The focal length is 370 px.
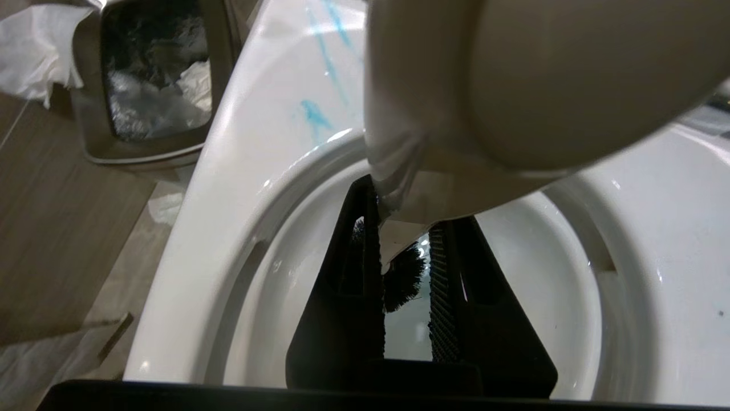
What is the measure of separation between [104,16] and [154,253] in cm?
42.5

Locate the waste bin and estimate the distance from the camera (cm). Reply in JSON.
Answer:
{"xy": [149, 85], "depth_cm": 45.6}

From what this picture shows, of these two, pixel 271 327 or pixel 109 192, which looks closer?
pixel 271 327

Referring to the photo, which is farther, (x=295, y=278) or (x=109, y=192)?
(x=109, y=192)

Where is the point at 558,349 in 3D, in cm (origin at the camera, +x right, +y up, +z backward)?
(16.1, -12.0, -30.3)

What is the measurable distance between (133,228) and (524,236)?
0.684 meters

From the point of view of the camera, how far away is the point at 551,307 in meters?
0.311

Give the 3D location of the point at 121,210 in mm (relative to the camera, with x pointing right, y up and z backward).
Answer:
(-430, -10, -638)

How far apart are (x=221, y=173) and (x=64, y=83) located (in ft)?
0.967

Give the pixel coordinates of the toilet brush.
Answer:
[456, 115]

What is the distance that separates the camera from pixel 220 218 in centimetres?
24.4

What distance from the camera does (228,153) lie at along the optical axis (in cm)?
24.8

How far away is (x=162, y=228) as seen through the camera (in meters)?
0.693

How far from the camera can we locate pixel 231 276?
254 millimetres

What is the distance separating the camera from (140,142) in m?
0.391

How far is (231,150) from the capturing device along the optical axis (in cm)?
24.8

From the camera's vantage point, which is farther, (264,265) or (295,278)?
(295,278)

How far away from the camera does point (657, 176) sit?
0.767ft

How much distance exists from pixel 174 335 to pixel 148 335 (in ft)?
0.054
